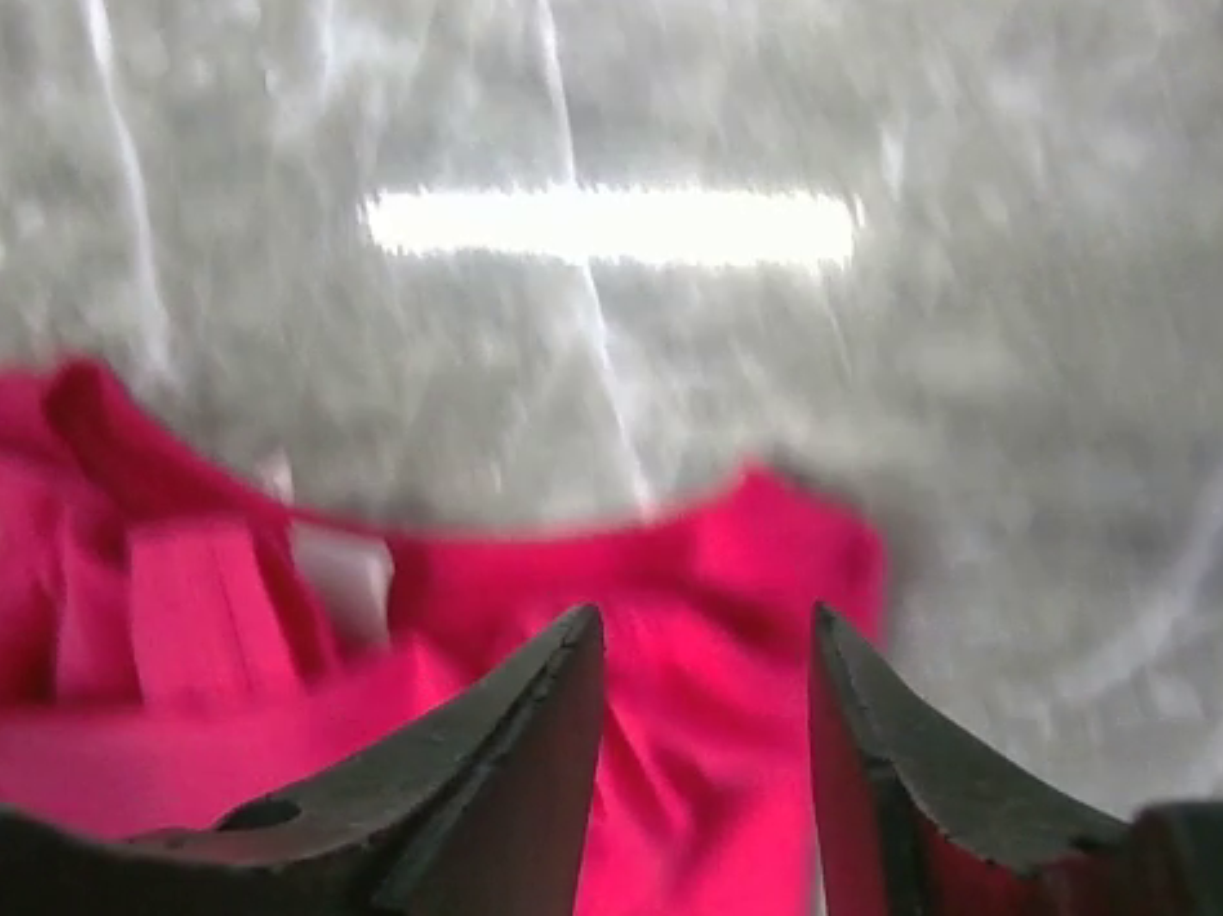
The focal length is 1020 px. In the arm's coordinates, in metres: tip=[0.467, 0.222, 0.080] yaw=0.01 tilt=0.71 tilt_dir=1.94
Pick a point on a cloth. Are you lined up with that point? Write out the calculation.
Cloth: at (158, 674)
Going straight down, the gripper lands at: (795, 541)
Gap right in the picture ≈ -0.124 m
Gap up in the picture ≈ -0.028 m
Picture right, in the arm's axes = (cos(yaw), sin(yaw)) = (cos(0.01), sin(0.01)) = (1.000, 0.010)
Picture up, in the arm's axes = (-sin(yaw), cos(yaw)) = (-0.010, 1.000)
Move = gap right × picture right + gap up × picture up = -0.124 × (1.000, 0.010) + (-0.028) × (-0.010, 1.000) = (-0.124, -0.029) m
New position = tip + move = (0.467, 0.222) + (-0.124, -0.029) = (0.343, 0.193) m
Distance to move = √((-0.124)² + (-0.029)²) = 0.127 m
Lined up (within 0.02 m)? 0.127 ≥ 0.02, so no
